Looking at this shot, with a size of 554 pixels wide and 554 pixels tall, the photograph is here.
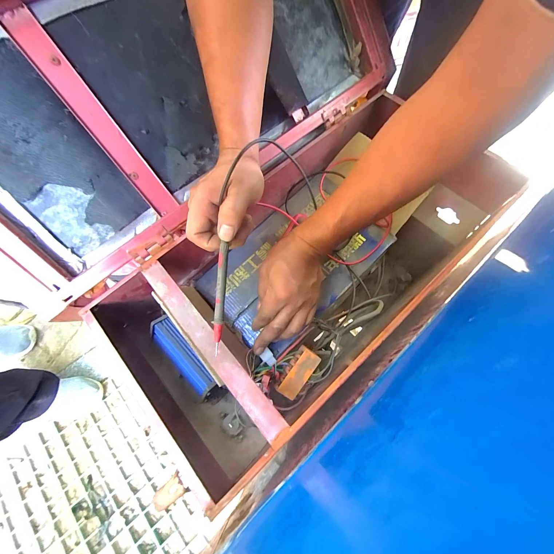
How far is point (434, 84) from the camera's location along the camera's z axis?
9.01 inches

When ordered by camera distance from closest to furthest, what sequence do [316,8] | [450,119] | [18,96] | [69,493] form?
[450,119]
[18,96]
[316,8]
[69,493]

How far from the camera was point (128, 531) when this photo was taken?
0.65 metres

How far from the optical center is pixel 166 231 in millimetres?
342

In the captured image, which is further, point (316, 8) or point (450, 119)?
point (316, 8)

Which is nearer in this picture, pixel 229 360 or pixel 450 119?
pixel 450 119

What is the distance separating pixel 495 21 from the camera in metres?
0.18

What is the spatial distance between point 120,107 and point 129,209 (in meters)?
0.12

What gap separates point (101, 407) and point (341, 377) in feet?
2.58

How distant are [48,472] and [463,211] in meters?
1.17

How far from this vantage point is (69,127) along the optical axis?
29.0 cm

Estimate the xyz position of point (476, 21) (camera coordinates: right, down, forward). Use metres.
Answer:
(0.152, -0.194, 0.197)

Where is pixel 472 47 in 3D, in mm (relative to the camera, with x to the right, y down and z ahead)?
(148, -174, 196)

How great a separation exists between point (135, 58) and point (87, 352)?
826 millimetres

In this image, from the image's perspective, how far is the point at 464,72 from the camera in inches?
7.89

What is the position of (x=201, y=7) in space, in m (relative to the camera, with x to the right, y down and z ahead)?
(-0.080, -0.285, 0.274)

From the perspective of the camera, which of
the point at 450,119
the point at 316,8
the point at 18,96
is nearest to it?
the point at 450,119

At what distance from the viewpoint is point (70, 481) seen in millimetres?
687

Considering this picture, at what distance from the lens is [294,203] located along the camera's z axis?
47.3cm

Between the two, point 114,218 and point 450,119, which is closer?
point 450,119

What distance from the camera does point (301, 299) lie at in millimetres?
332

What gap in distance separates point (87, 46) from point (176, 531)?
3.204ft

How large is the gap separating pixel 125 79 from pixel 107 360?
766 millimetres
